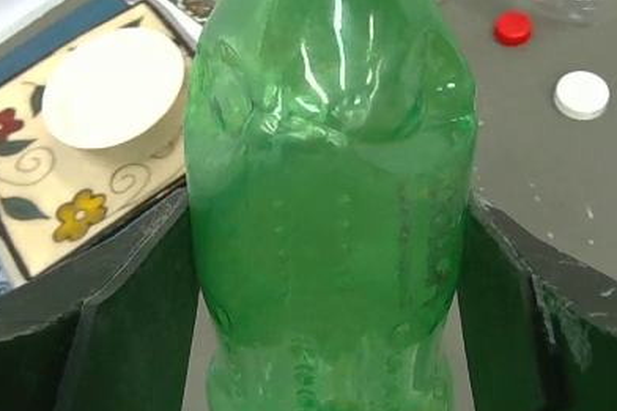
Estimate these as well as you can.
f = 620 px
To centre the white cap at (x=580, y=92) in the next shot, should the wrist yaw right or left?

right

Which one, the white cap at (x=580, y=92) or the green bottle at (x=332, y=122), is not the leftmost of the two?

the white cap

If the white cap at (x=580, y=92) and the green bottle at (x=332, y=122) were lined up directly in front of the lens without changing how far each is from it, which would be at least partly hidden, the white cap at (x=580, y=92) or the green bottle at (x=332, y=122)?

the white cap

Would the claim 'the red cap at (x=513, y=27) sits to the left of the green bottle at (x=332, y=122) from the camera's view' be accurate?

no

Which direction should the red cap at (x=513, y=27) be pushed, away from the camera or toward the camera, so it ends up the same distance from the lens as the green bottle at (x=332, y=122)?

toward the camera

